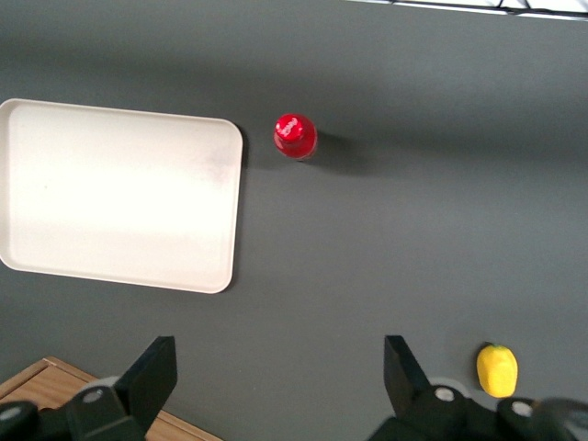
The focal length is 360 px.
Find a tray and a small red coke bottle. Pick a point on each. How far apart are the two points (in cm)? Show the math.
Tray: at (115, 195), depth ≈ 55.0 cm
Small red coke bottle: at (295, 132), depth ≈ 35.0 cm
Gap in the image plane ≈ 28.7 cm
Depth gap = 55.0 - 35.0 = 20.0 cm
Total distance = √(gap in the image plane² + depth gap²) = √(28.7² + 20.0²) = 35.0 cm
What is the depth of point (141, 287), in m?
0.567
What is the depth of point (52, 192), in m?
0.553
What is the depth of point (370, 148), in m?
0.524
